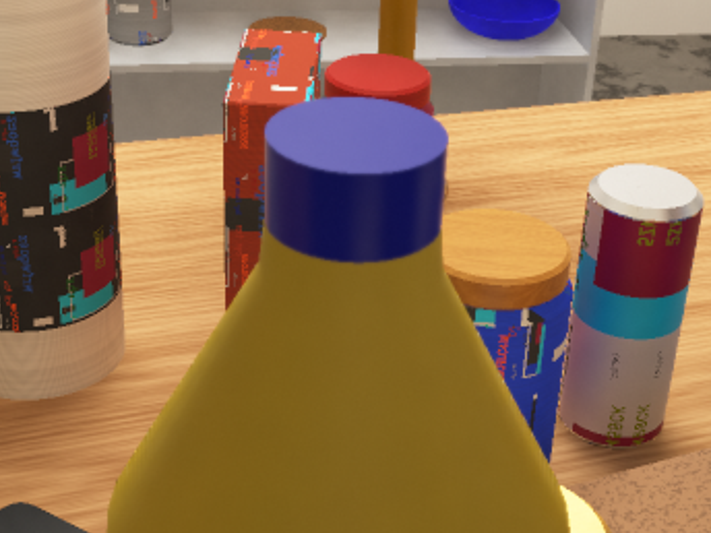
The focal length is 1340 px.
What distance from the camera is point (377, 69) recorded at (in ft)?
2.38

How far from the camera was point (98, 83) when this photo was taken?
2.039ft

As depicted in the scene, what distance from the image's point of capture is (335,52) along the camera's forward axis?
60.84 inches

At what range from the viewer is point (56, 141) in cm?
61.3

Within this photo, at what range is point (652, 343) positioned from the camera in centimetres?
62.0

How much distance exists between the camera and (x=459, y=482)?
22.6 cm
